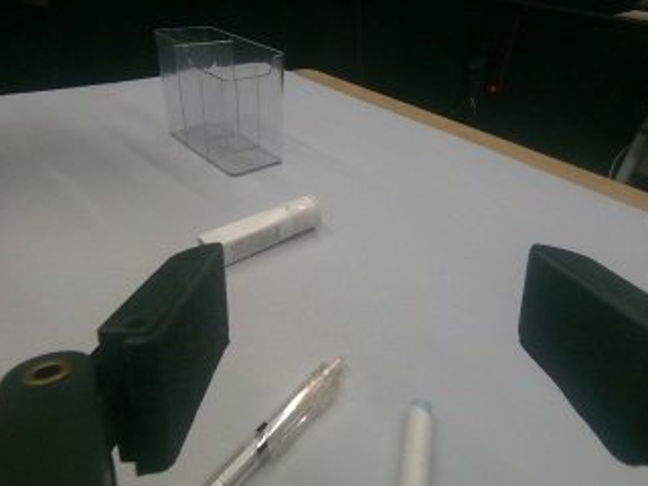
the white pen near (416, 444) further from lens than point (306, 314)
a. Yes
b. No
b
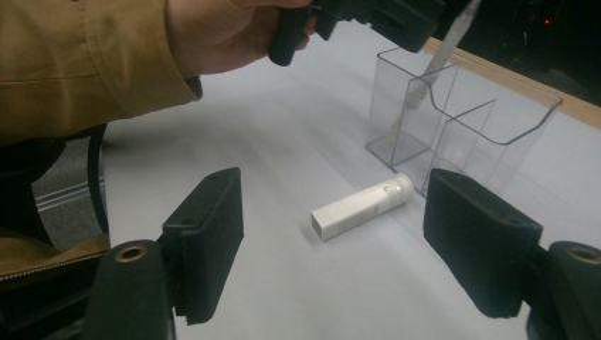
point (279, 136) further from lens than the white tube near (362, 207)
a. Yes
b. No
a
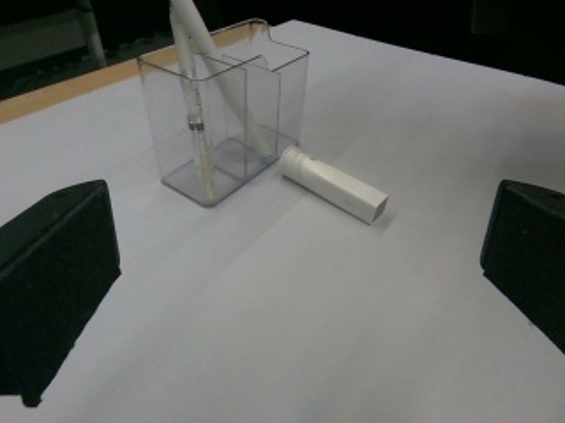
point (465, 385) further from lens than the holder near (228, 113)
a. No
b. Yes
a
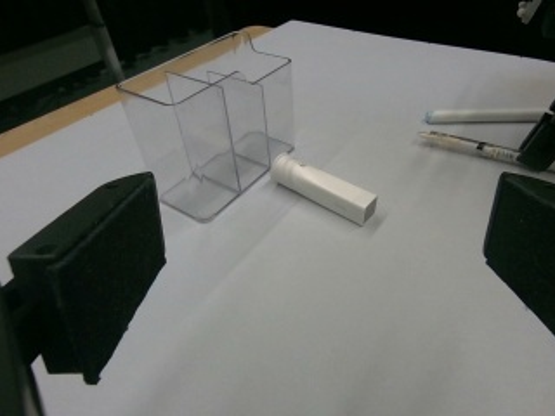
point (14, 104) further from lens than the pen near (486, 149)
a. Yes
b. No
a
